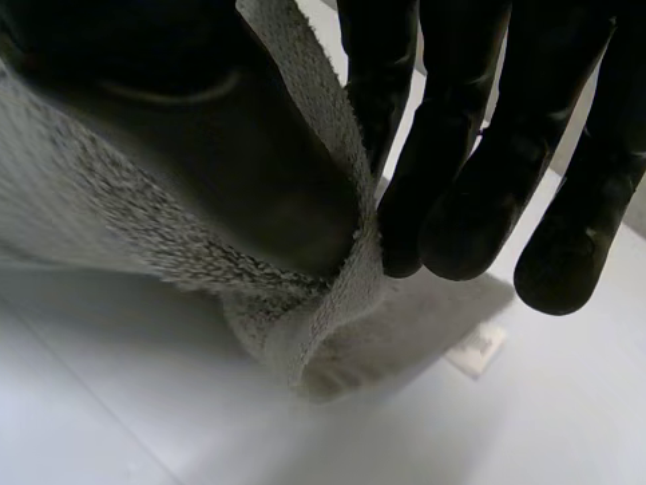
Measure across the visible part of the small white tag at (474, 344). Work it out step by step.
Real span ≈ 2.2 cm
Edges: (464, 337), (492, 357)
Span in pixels = √((492 − 464)² + (357 − 337)²) = 34 px
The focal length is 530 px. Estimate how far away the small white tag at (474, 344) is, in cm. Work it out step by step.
Distance = focal length × real span / span in pixels = 530 × 2.2 / 34 = 34.3 cm
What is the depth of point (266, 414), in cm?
22.6
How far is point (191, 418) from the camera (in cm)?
21.0
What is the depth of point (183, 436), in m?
0.204
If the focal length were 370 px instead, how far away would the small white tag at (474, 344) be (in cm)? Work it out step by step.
Distance = focal length × real span / span in pixels = 370 × 2.2 / 34 = 23.9 cm
